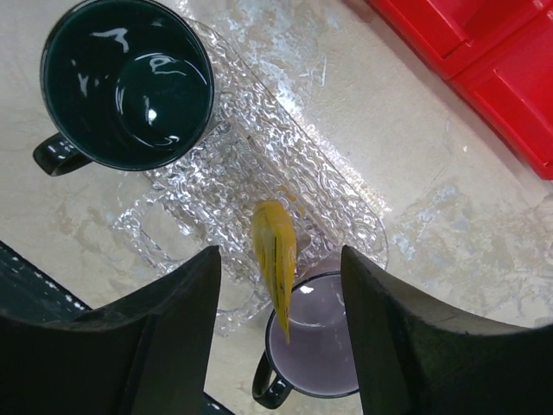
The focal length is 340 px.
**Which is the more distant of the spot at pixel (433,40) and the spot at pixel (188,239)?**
spot at pixel (188,239)

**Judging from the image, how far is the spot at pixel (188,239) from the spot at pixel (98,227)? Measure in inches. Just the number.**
3

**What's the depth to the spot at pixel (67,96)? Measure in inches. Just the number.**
7

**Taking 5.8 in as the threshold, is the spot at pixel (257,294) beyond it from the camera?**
yes

